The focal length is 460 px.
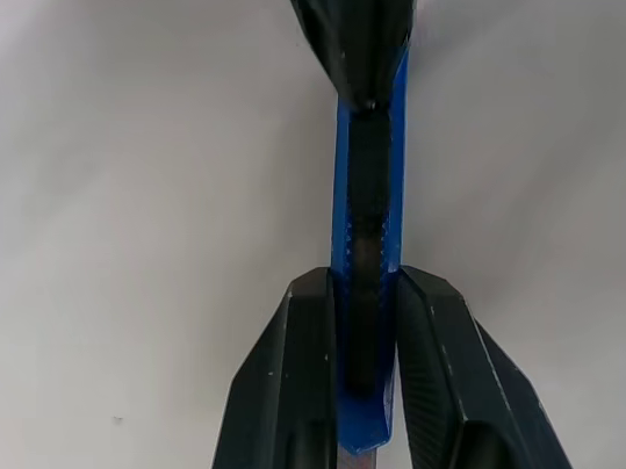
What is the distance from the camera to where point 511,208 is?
0.365 ft

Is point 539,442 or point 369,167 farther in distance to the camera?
point 369,167

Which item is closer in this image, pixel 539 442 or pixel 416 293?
pixel 539 442

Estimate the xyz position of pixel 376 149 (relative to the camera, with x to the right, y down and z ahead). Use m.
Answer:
(0.013, -0.017, 0.090)

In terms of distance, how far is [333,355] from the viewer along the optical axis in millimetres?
66

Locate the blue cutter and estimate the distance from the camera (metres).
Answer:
(367,274), 0.088 metres

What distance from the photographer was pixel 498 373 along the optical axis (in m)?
0.063

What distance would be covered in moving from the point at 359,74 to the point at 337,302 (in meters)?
0.043

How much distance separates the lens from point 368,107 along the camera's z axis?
0.089m

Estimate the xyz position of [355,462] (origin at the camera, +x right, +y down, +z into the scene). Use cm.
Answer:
(0.9, 4.9, 9.6)

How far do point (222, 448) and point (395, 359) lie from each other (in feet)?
0.146

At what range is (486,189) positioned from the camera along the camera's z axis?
113 millimetres

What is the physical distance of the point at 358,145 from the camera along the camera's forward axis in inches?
3.58

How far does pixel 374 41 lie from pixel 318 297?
45mm

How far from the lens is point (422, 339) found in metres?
0.069

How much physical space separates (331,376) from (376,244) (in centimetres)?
3.3

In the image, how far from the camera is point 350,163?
0.091 m
